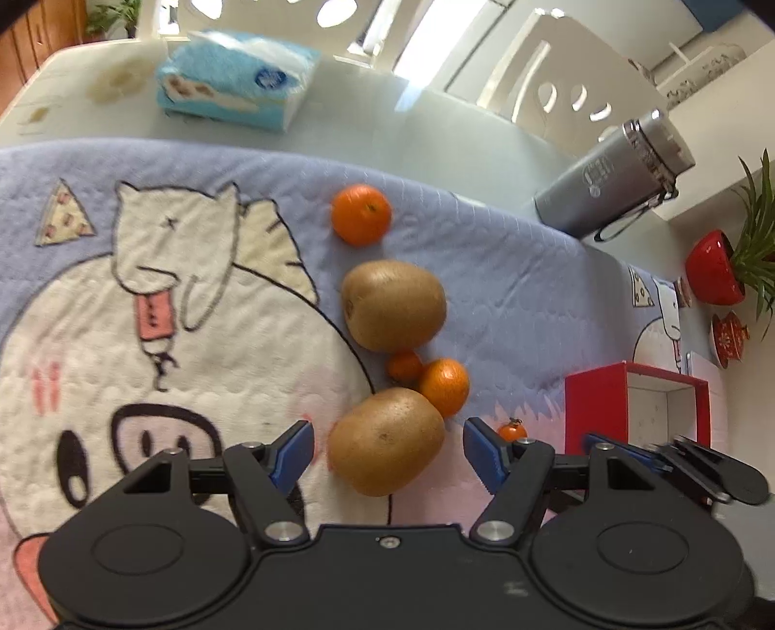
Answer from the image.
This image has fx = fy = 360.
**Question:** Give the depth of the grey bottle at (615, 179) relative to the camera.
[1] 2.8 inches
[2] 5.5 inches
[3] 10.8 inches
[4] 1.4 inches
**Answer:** 3

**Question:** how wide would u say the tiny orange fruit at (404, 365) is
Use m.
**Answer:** 0.022 metres

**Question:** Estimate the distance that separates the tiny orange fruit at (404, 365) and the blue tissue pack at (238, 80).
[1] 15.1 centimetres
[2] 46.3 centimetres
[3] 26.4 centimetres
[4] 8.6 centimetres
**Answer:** 3

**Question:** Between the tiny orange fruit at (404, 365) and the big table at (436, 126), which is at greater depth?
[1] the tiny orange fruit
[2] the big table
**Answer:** 2

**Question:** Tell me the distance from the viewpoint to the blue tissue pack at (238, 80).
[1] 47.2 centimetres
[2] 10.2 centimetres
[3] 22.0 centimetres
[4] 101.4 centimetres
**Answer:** 3

